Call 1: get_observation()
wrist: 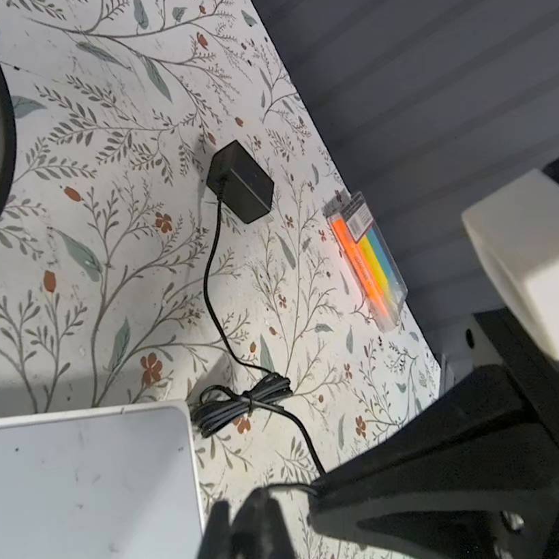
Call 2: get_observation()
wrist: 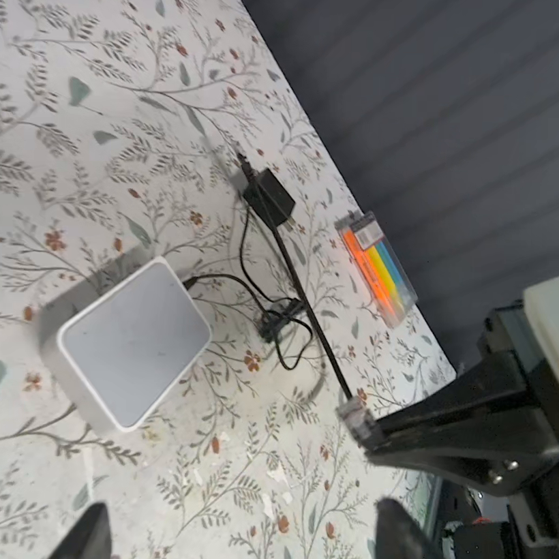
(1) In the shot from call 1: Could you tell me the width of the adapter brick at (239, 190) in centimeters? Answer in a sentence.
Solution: Width-wise, the adapter brick at (239, 190) comes in at 4.1 centimeters.
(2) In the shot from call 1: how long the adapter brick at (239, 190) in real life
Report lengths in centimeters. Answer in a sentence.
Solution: At full length, the adapter brick at (239, 190) measures close to 5.8 centimeters.
